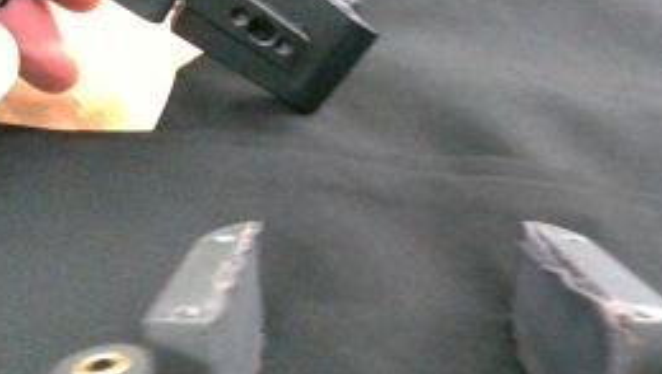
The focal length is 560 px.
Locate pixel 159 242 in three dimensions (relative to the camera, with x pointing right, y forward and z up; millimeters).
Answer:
(-38, 123, -13)

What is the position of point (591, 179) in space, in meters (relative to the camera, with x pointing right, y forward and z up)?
(0.062, 0.130, 0.002)

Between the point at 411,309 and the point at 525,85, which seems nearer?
the point at 411,309

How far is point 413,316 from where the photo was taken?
0.11 meters

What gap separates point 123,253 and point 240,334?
55 mm

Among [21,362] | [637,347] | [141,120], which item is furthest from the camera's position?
[141,120]

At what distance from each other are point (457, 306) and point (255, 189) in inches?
2.09

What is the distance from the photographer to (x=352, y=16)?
120mm

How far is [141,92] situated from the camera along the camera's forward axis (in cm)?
14.7

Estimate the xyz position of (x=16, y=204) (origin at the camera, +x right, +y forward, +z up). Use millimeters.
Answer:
(-73, 130, -4)

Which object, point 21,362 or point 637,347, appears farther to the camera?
point 21,362

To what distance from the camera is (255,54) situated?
0.383 feet

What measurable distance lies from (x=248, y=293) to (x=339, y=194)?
5.0cm

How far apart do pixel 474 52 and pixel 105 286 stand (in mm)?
113

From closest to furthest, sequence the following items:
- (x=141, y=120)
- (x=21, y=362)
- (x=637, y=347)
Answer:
(x=637, y=347), (x=21, y=362), (x=141, y=120)

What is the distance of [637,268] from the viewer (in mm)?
110

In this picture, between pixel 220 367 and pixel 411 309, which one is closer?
pixel 220 367

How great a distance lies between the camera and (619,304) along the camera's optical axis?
6.5 cm

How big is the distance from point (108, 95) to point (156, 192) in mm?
33

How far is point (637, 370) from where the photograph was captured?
0.06 meters

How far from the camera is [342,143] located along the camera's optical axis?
0.453 feet

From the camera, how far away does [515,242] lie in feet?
0.39

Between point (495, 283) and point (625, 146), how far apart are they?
2.08 inches
